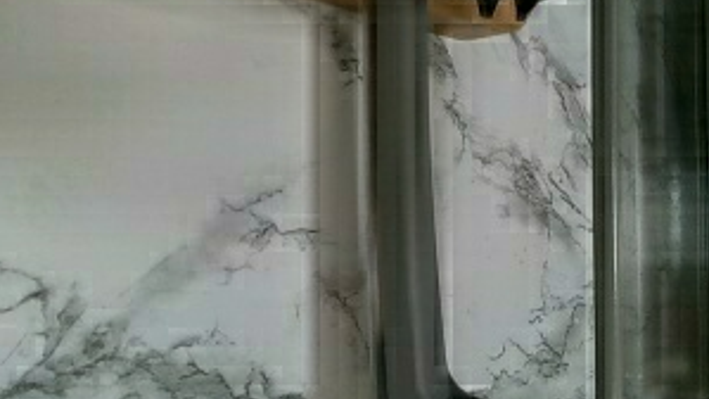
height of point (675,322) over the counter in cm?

2.1 centimeters.

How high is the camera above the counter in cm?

16.8 centimeters.

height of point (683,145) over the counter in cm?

2.4 centimeters.

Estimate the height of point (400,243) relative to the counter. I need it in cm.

3.7 centimeters.

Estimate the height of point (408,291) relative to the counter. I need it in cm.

3.8 centimeters.

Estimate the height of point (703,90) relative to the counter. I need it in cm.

3.2 centimeters.

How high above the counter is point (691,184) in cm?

2.7 centimeters.

